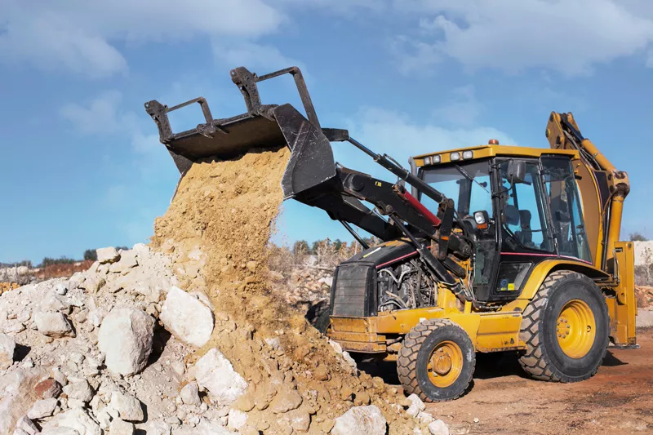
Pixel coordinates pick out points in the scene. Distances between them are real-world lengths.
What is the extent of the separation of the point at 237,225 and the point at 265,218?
0.36m

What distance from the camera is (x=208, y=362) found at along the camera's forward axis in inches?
226

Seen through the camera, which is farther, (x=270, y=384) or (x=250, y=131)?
(x=250, y=131)

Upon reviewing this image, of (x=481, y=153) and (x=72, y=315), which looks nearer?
(x=72, y=315)

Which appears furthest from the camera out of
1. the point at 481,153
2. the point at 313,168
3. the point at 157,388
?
the point at 481,153

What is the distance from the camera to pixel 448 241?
775 centimetres

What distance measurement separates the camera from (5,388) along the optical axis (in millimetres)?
4941

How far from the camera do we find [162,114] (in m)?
7.54

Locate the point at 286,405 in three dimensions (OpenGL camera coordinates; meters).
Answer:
(-0.34, -1.59, -5.57)

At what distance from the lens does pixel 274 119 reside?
645 cm

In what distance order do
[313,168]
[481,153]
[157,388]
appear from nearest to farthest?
[157,388] < [313,168] < [481,153]

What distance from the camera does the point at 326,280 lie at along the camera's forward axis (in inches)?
577

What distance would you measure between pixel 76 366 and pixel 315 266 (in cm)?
1109

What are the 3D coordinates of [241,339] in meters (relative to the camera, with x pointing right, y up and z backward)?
(-0.78, -1.11, -6.02)

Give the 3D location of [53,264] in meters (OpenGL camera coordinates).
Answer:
(-10.52, -1.82, -25.38)

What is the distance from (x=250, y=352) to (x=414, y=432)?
163 centimetres

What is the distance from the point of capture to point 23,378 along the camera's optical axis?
5012 millimetres

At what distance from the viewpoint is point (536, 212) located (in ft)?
26.9

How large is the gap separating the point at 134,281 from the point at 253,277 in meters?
1.16

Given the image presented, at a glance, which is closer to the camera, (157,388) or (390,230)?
(157,388)

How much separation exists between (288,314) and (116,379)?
2.01m

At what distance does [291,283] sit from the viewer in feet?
46.8

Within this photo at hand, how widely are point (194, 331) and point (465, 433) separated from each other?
2.63 m
